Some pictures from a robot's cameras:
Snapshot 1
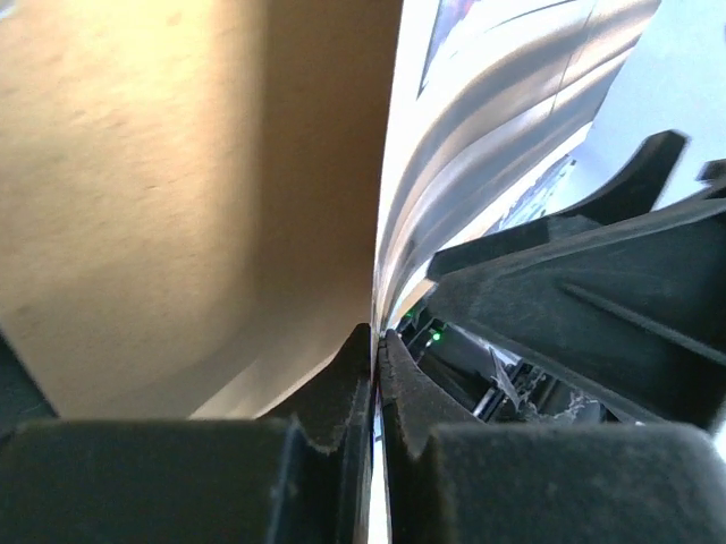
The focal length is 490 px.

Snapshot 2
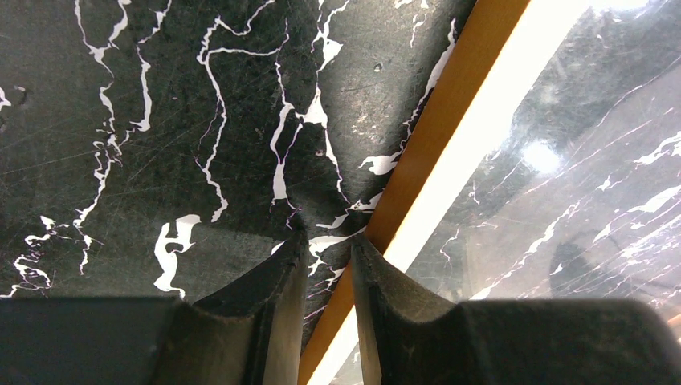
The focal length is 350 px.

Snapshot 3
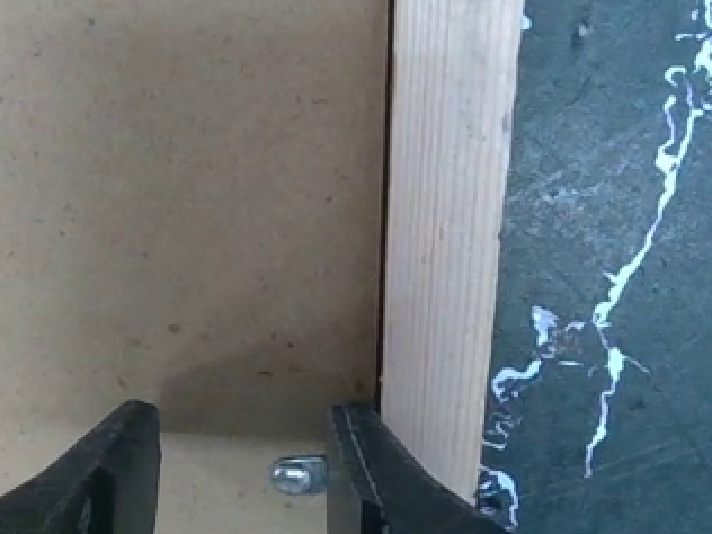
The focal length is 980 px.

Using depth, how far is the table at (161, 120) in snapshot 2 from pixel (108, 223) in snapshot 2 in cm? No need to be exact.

5 cm

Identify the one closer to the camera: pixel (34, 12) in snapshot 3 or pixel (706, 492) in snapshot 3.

pixel (34, 12) in snapshot 3

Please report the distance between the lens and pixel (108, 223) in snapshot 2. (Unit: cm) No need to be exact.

13 cm

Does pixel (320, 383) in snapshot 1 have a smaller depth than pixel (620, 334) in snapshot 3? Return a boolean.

true

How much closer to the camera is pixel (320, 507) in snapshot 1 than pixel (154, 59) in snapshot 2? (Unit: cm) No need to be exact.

4 cm

